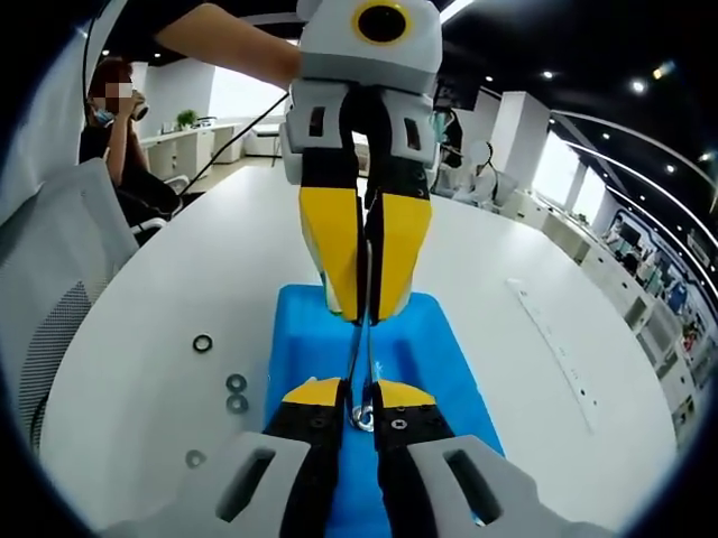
The spot at (506, 175) vs the spot at (281, 114): is the first one farther from the camera? True or false?
false
how much deeper in the frame is the spot at (526, 235) than the spot at (453, 233)
(in inches)
~7.7 inches
I need to know if the spot at (218, 318) is closer than 3.4 inches to the camera. True or false?
false
Looking at this photo, is the spot at (476, 231) or the spot at (358, 226) farther from where the picture was taken?
the spot at (476, 231)
